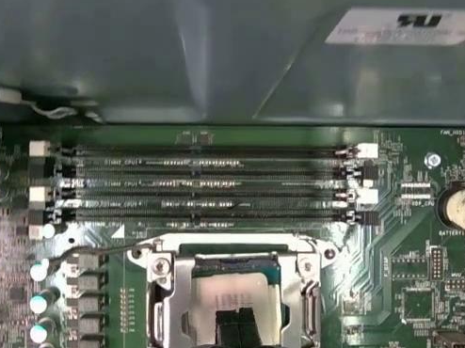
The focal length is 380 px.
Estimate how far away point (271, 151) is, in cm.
18.1
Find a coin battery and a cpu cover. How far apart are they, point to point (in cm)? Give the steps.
Coin battery: at (461, 206), depth: about 17.9 cm
Cpu cover: at (308, 299), depth: about 17.8 cm
Gap in the image plane: about 8.7 cm
Depth gap = 17.9 - 17.8 = 0.1 cm
Straight-line distance = sqrt(gap in the image plane^2 + depth gap^2) = sqrt(8.7^2 + 0.1^2) = 8.7 cm
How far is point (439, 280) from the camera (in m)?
0.18
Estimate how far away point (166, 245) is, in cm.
18.0
